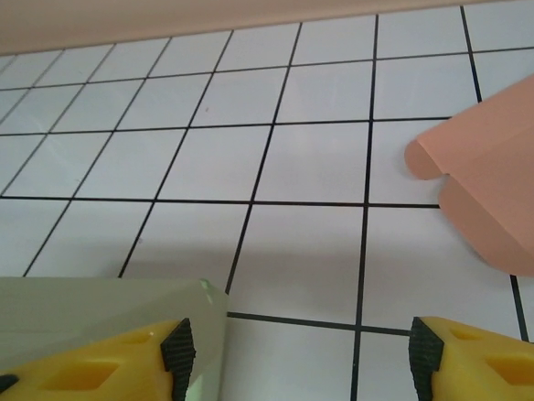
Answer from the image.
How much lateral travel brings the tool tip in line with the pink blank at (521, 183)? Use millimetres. 170 mm to the right
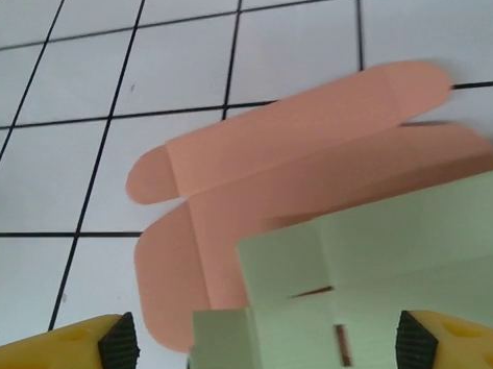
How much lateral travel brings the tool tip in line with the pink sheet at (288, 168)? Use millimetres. 18 mm to the right
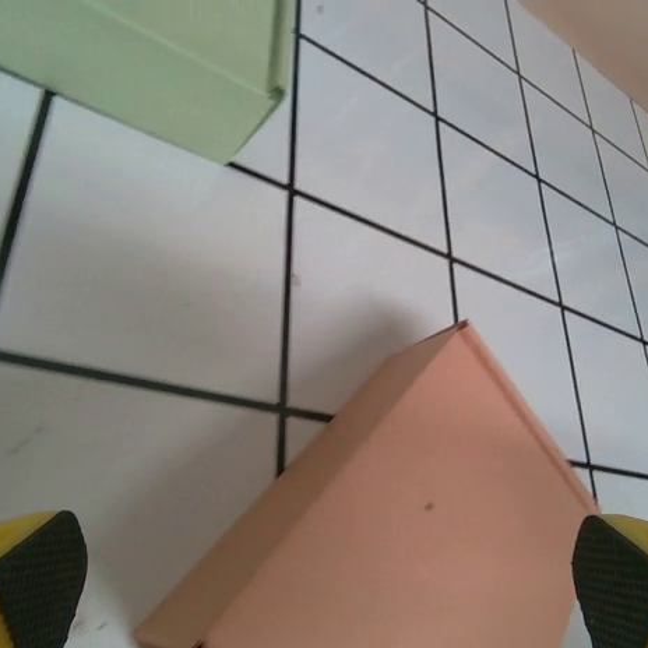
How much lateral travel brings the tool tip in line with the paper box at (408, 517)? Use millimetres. 25 mm to the right
